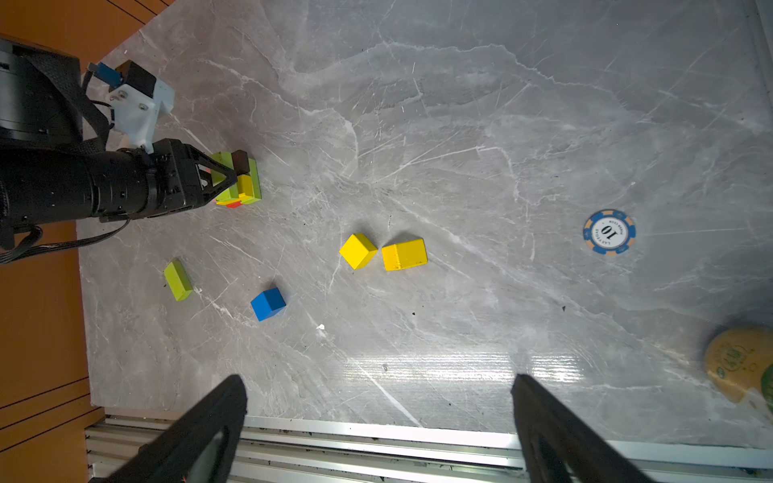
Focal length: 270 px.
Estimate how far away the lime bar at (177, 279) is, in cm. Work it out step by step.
Real size ≈ 6.7 cm
Opposite edges: (169, 262), (186, 299)
Size in pixels = √((186 - 169)² + (299 - 262)²) = 41 px
Depth = focal length × real size / size in pixels = 270 × 6.7 / 41 = 44.1 cm
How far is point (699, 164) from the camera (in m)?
0.237
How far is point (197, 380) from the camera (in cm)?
47.4
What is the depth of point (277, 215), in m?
0.410
